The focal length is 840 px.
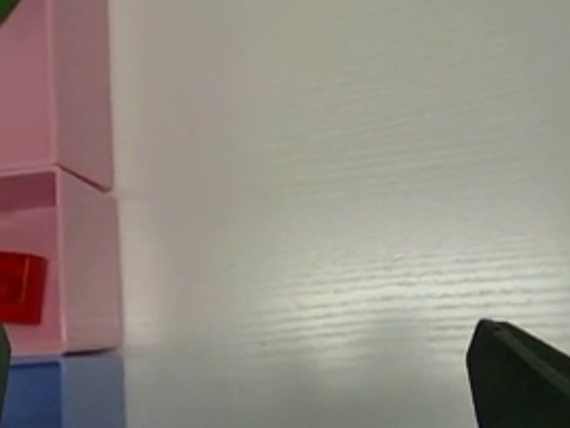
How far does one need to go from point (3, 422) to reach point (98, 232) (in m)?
0.103

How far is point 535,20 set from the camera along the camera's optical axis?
383mm

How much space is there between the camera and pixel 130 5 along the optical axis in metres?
0.408

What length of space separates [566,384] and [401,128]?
281 millimetres

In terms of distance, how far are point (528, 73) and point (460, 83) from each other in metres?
0.030

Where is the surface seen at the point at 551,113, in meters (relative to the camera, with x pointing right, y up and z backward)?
(0.119, 0.045, -0.376)

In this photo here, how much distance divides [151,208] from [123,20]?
0.314 feet

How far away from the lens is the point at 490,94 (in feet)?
1.247

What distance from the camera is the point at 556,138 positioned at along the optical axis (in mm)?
374

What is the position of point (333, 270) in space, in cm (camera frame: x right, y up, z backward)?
(2.2, -2.5, -37.7)

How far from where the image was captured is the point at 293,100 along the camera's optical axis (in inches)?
15.39

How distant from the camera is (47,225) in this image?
0.392 metres

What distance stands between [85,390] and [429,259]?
0.518 ft

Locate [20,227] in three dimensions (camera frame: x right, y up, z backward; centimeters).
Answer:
(-12.7, -0.7, -39.4)

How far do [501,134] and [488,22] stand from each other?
0.174 feet

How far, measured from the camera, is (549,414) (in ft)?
0.367

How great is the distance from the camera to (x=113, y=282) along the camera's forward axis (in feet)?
1.233

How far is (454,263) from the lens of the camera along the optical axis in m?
0.371
